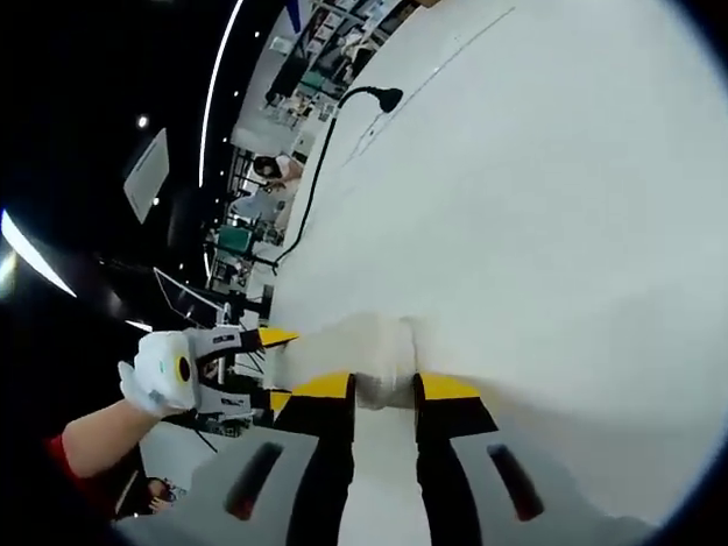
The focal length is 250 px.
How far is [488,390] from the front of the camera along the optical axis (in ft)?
0.30

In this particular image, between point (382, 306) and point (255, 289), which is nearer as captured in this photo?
point (382, 306)

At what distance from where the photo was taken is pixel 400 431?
12.7cm

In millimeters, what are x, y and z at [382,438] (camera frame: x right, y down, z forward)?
(11, 111, 138)

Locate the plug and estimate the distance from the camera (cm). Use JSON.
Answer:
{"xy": [384, 98], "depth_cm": 25.6}

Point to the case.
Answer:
(355, 342)

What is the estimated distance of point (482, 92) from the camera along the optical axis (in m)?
0.13

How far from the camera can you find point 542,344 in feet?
0.25

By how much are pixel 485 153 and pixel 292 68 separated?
432.5 cm

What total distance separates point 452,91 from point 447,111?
1.04 inches

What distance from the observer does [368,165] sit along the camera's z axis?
0.28m

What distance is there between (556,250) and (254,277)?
7.203ft

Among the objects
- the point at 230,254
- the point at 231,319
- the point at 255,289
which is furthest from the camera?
the point at 255,289

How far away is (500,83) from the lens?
117 millimetres

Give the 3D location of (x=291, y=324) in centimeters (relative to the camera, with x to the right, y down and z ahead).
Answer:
(-12.3, 8.7, 40.2)

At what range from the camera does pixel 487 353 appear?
9.7 cm

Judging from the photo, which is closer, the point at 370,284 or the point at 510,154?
the point at 510,154

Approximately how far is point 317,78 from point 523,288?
4307 millimetres

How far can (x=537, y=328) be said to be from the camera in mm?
79
